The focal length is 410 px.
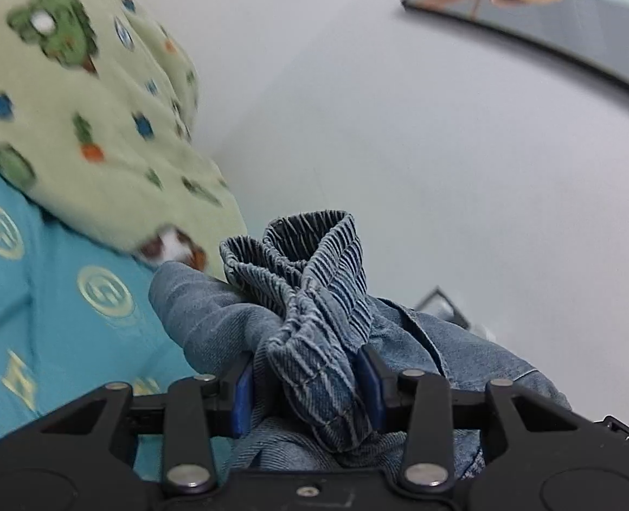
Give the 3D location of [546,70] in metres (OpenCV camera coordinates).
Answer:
(0.439, -0.351, 0.612)

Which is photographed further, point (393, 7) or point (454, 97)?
point (393, 7)

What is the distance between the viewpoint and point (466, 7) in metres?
0.761

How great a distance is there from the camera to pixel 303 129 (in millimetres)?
1018

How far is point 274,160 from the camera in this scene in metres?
1.049

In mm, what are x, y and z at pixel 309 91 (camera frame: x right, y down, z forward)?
(-13, -459, 1069)

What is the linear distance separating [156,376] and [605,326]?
0.564m

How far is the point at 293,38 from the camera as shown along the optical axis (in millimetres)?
1165

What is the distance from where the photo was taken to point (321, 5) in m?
1.122

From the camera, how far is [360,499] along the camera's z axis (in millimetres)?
55

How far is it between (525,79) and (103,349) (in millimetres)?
801

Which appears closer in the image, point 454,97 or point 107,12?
point 107,12

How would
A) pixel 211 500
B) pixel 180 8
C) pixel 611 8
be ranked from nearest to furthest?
pixel 211 500 → pixel 611 8 → pixel 180 8

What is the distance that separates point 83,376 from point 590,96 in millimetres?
830

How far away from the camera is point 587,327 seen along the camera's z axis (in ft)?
1.487

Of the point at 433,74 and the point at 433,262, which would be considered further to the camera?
the point at 433,74

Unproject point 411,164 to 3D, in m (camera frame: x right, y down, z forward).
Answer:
(0.188, -0.177, 0.752)

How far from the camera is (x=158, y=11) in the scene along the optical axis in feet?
3.039

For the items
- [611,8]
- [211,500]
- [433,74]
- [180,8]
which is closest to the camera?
[211,500]

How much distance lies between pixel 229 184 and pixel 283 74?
1.325 ft

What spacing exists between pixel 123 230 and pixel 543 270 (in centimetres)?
59.4

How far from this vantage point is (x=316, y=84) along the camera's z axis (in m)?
1.063

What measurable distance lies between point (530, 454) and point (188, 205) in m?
0.614
